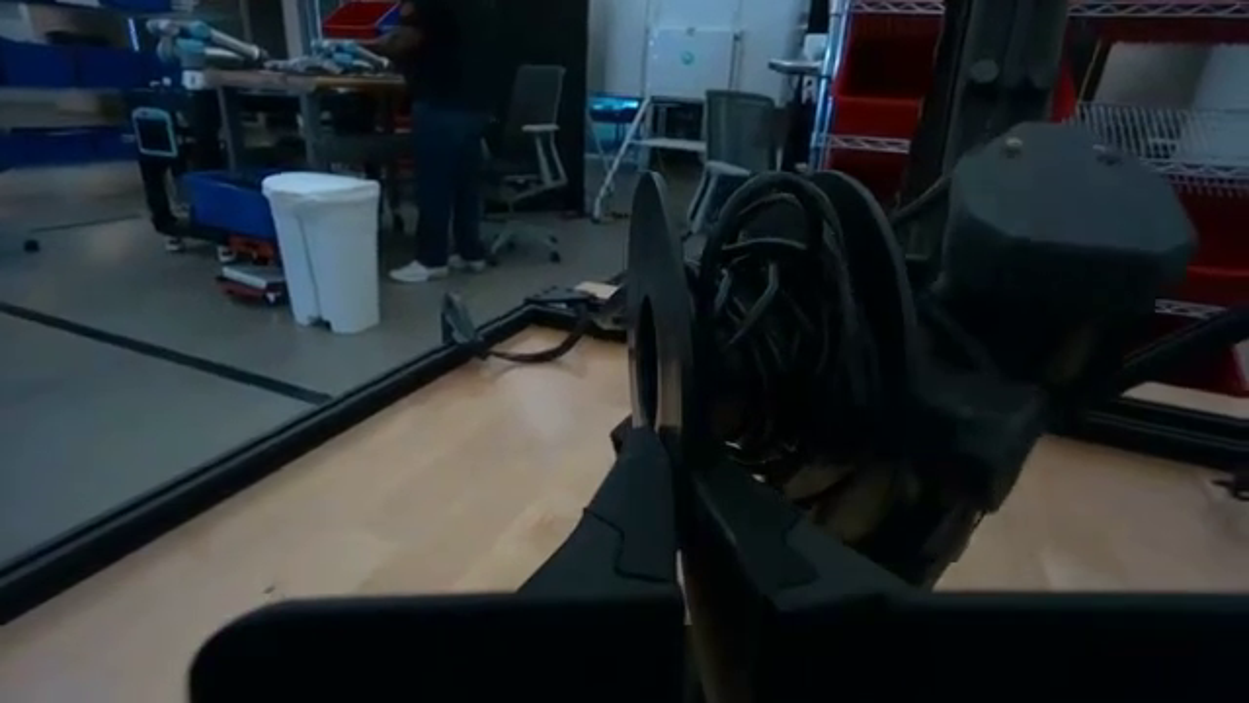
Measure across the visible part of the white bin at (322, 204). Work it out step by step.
Physical size ≈ 38.8 cm
Edges: (282, 252), (377, 252)
Apparent size = 377 - 282 = 95 px
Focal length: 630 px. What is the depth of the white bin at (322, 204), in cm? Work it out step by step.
Depth = focal length * physical size / apparent size = 630 * 38.8 / 95 = 257.3 cm
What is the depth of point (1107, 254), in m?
0.166
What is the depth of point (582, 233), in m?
4.474
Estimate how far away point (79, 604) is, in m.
0.311
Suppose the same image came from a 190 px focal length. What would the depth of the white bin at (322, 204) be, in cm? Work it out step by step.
Depth = focal length * physical size / apparent size = 190 * 38.8 / 95 = 77.6 cm
